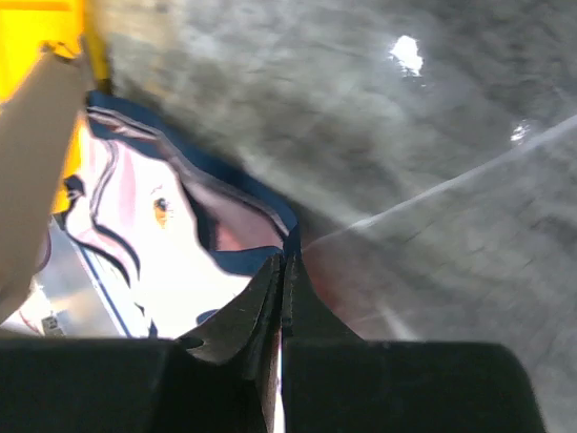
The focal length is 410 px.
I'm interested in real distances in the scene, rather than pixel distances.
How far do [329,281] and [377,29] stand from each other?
3.70 inches

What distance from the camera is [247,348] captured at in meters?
0.072

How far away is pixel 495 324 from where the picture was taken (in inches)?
4.59

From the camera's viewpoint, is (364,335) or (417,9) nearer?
(417,9)

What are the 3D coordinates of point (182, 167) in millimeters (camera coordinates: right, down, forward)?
(-55, -26, 217)

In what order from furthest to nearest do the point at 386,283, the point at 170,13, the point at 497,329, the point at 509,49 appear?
the point at 170,13 → the point at 386,283 → the point at 497,329 → the point at 509,49

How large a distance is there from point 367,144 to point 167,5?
133 mm

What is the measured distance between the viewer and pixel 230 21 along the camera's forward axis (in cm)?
16.7

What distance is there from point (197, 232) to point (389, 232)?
126 mm

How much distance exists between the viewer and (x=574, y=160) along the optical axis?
9.1 centimetres

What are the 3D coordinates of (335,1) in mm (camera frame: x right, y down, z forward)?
(15, -67, 127)

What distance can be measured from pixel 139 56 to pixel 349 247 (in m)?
0.172

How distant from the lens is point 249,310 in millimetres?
94

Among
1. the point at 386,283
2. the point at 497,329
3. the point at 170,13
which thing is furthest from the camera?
the point at 170,13

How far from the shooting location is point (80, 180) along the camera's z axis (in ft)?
1.088

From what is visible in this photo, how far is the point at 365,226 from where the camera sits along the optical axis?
0.144 meters

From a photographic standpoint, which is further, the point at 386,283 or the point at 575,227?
the point at 386,283

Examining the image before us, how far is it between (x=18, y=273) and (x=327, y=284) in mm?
106

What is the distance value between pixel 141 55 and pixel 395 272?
189mm

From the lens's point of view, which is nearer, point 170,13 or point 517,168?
point 517,168

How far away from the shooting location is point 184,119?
0.716 feet

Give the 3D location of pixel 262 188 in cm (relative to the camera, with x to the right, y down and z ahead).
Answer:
(-1.1, -1.2, 18.2)

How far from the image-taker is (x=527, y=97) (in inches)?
3.71
